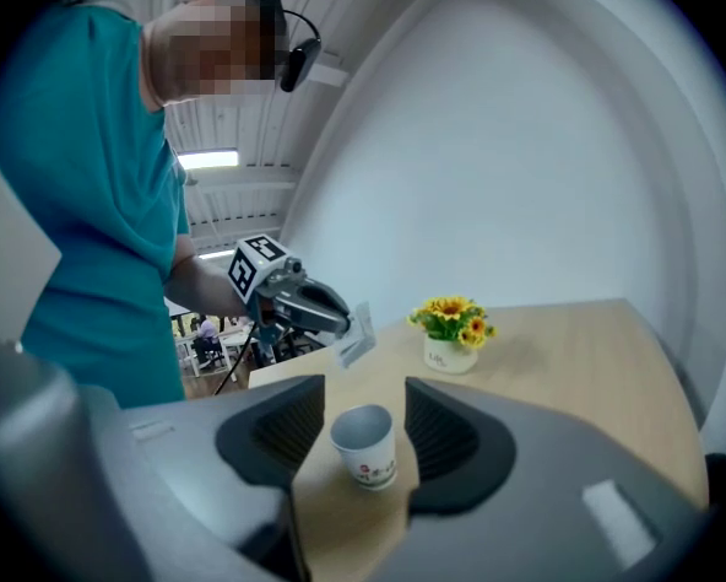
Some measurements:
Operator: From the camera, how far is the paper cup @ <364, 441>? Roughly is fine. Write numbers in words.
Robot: Eighteen centimetres
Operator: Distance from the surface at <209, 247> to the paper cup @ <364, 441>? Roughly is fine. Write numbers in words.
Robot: Five hundred seventy-four centimetres
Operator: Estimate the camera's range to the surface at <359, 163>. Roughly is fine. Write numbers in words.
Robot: One hundred twenty-eight centimetres
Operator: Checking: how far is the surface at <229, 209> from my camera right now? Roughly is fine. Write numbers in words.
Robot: Two hundred eighty-five centimetres
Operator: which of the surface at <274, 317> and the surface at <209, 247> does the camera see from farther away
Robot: The surface at <209, 247>
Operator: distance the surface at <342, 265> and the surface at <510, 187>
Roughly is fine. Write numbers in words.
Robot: One hundred fifty-seven centimetres
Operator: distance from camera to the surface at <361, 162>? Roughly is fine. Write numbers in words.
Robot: One hundred twenty-seven centimetres
